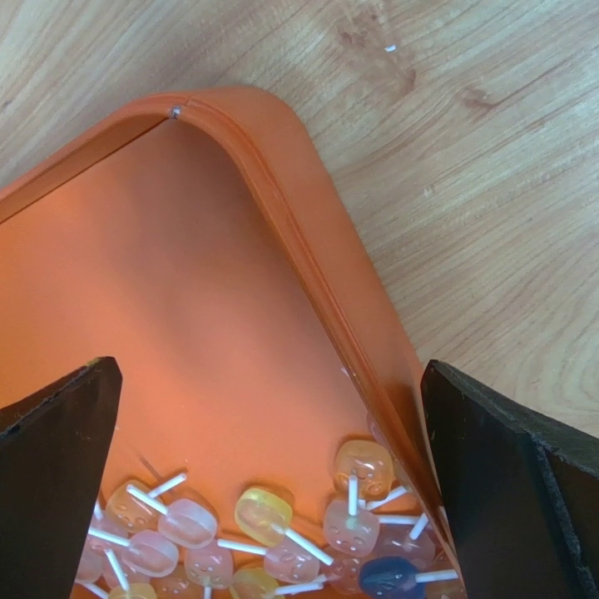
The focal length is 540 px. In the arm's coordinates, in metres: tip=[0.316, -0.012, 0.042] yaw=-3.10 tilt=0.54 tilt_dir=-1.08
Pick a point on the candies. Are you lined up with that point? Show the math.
Candies: pixel (259, 526)
Going straight down, the gripper lands at: (297, 326)
Gap right in the picture ≈ -0.013 m
Gap up in the picture ≈ -0.088 m
Picture right, in the arm's axes = (cos(yaw), sin(yaw)) = (cos(-3.10), sin(-3.10)) = (-0.999, -0.042)
Picture up, in the arm's axes = (-sin(yaw), cos(yaw)) = (0.042, -0.999)
Move = gap right × picture right + gap up × picture up = -0.013 × (-0.999, -0.042) + (-0.088) × (0.042, -0.999) = (0.009, 0.088) m
Goal = tip + move = (0.316, -0.012) + (0.009, 0.088) = (0.325, 0.076) m
Distance to move = √(0.009² + 0.088²) = 0.088 m
Lined up (within 0.02 m)? 0.088 ≥ 0.02, so no
